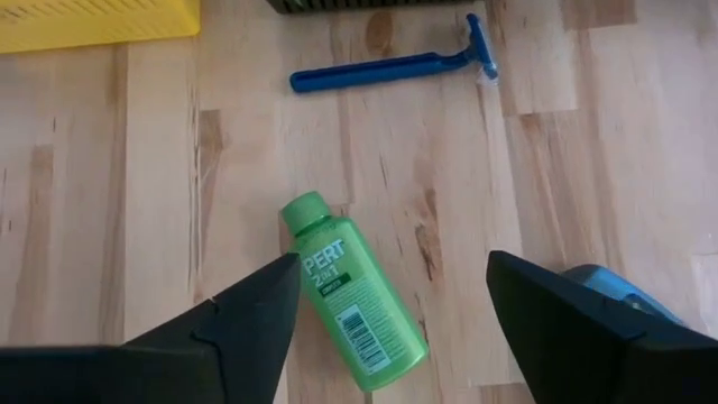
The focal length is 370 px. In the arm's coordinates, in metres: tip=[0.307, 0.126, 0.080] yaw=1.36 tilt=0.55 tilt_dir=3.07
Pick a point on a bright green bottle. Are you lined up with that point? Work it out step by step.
Bright green bottle: at (350, 291)
Going straight down, the gripper lands at: (400, 267)
Offset right in the picture ≈ -0.024 m
Offset up in the picture ≈ -0.011 m
Picture right, in the arm's axes = (cos(yaw), sin(yaw)) = (cos(1.36), sin(1.36)) = (0.209, 0.978)
Picture up, in the arm's axes = (-sin(yaw), cos(yaw)) = (-0.978, 0.209)
Move = offset right × picture right + offset up × picture up = -0.024 × (0.209, 0.978) + (-0.011) × (-0.978, 0.209) = (0.006, -0.026) m
New position = tip + move = (0.307, 0.126) + (0.006, -0.026) = (0.313, 0.100) m
Length of the move = √(0.006² + (-0.026)²) = 0.027 m
Lined up (within 0.02 m)? 0.027 ≥ 0.02, so no
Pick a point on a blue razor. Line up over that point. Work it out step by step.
Blue razor: at (393, 67)
Going straight down, the gripper lands at: (400, 267)
Offset right in the picture ≈ -0.002 m
Offset up in the picture ≈ 0.110 m
Picture right, in the arm's axes = (cos(yaw), sin(yaw)) = (cos(1.36), sin(1.36)) = (0.209, 0.978)
Picture up, in the arm's axes = (-sin(yaw), cos(yaw)) = (-0.978, 0.209)
Move = offset right × picture right + offset up × picture up = -0.002 × (0.209, 0.978) + 0.110 × (-0.978, 0.209) = (-0.108, 0.021) m
New position = tip + move = (0.307, 0.126) + (-0.108, 0.021) = (0.199, 0.147) m
Length of the move = √((-0.108)² + 0.021²) = 0.110 m
Already lined up (within 0.02 m)? 0.110 ≥ 0.02, so no
